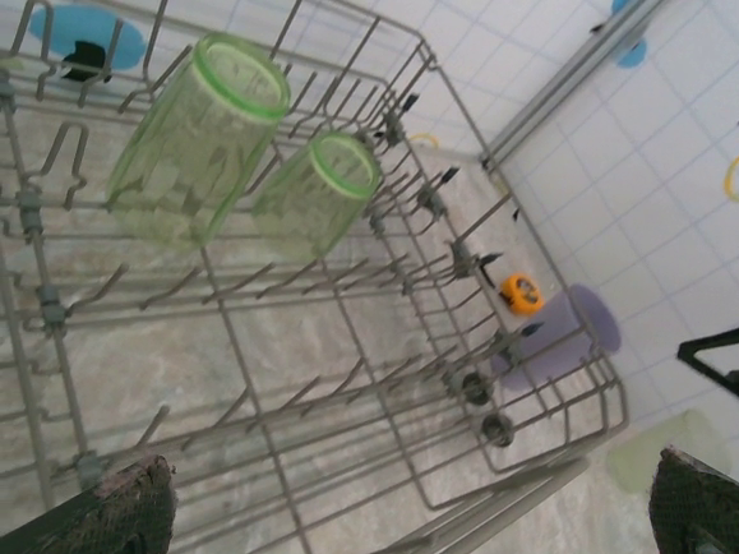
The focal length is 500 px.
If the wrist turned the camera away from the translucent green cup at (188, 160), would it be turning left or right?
right
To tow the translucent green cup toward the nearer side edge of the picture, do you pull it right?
no
